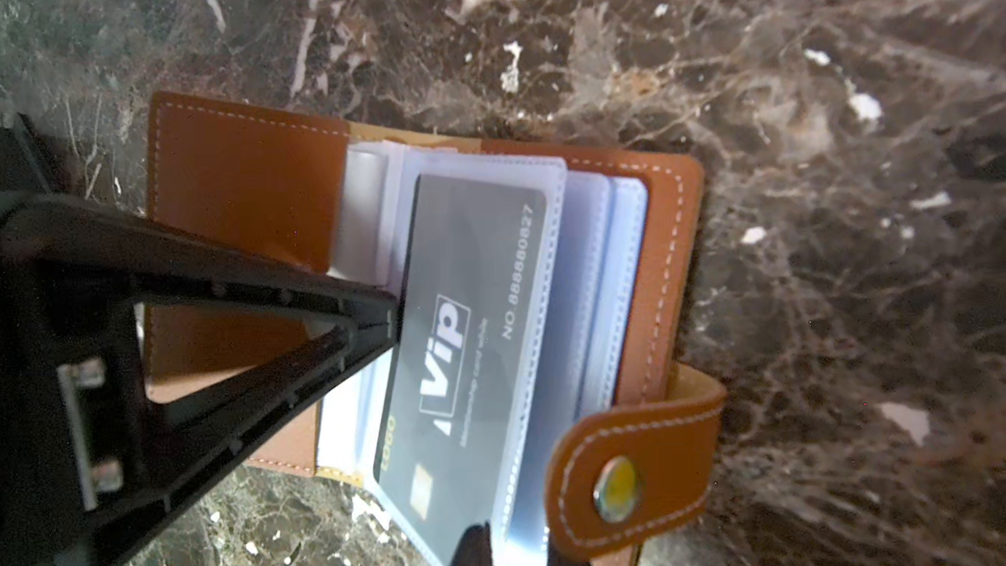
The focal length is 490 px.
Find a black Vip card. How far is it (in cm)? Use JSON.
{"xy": [458, 383], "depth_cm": 11.6}
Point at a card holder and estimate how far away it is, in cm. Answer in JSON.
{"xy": [245, 170], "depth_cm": 13.9}
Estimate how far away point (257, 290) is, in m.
0.110
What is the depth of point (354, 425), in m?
0.148
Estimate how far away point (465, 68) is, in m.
0.139
